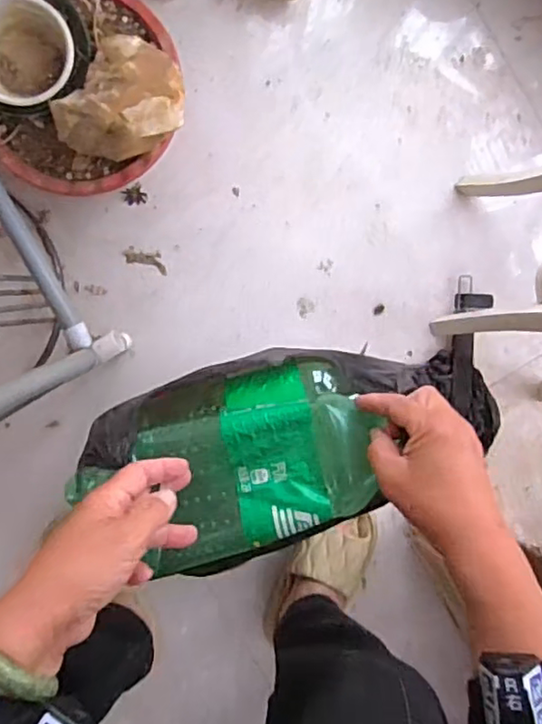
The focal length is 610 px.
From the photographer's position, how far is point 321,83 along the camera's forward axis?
855mm

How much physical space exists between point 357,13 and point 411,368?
51.8 cm

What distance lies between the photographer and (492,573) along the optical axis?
40.4 cm

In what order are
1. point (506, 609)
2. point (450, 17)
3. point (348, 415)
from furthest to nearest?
point (450, 17) > point (348, 415) > point (506, 609)

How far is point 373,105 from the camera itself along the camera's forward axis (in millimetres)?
862

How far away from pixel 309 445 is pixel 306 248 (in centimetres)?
45.0

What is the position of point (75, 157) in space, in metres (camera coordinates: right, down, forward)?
(-0.240, -0.253, 0.733)

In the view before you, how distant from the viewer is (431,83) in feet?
2.833

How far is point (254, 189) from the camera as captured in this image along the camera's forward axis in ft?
2.875

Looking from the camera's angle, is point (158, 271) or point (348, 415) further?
point (158, 271)

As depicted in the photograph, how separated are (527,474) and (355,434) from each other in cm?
53.1

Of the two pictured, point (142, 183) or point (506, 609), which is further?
point (142, 183)

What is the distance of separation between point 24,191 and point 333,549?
0.673m

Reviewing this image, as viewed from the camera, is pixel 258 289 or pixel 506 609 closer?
pixel 506 609

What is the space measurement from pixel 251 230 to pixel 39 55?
353 mm

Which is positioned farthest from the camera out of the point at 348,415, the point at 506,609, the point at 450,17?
the point at 450,17

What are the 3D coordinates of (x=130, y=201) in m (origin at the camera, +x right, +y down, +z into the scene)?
(-0.205, -0.234, 0.873)

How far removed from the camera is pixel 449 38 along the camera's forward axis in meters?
0.857

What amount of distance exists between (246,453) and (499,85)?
0.695 m

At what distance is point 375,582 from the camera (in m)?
0.929

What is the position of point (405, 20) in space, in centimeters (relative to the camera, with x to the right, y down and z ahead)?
(19.4, -49.3, 85.0)

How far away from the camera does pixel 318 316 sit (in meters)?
0.903

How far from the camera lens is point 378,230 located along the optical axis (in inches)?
34.88
